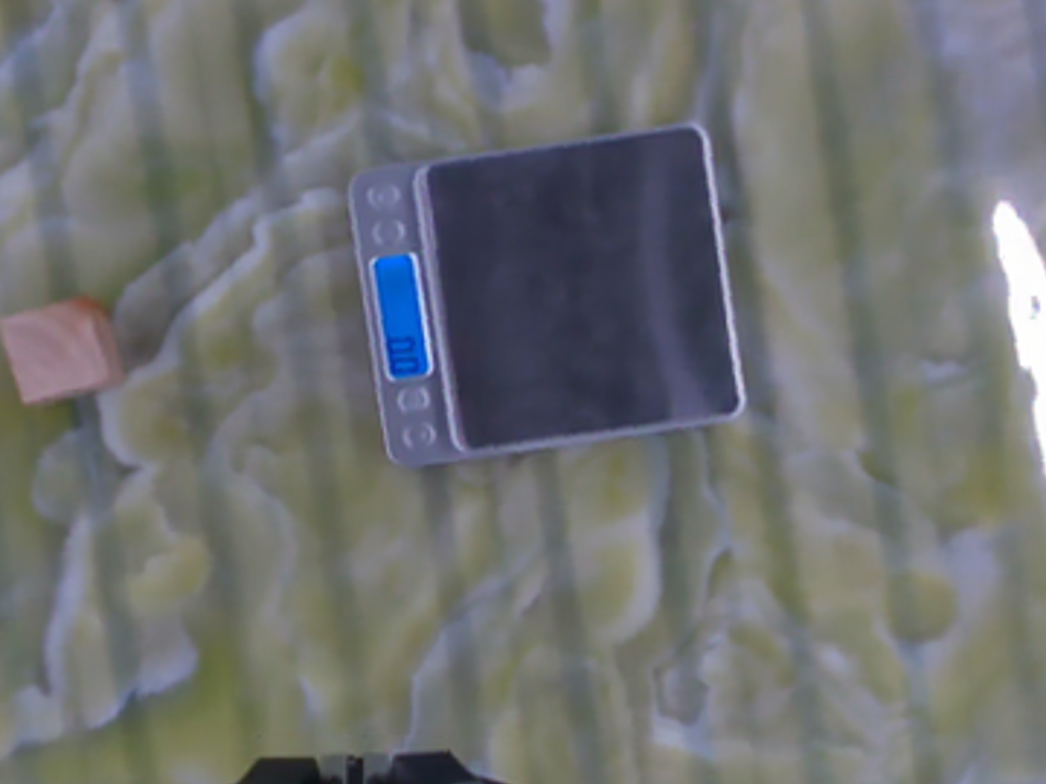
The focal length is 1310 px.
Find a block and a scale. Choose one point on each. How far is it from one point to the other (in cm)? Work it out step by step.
Block: at (59, 338), depth ≈ 44.1 cm
Scale: at (544, 268), depth ≈ 45.8 cm
Gap across the image ≈ 16.8 cm
Depth gap = 45.8 - 44.1 = 1.7 cm
Distance = √(gap across the image² + depth gap²) = √(16.8² + 1.7²) = 16.9 cm
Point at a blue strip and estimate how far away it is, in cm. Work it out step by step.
Position in the image: (396, 268)
Edges: (393, 255), (410, 379)
Apparent size = √((410 - 393)² + (379 - 255)²) = 125 px
Real size ≈ 4.4 cm
Depth = focal length · real size / apparent size = 1310 · 4.4 / 125 = 46.1 cm
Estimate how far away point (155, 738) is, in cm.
47.5
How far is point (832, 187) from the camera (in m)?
0.473
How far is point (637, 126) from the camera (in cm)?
47.2
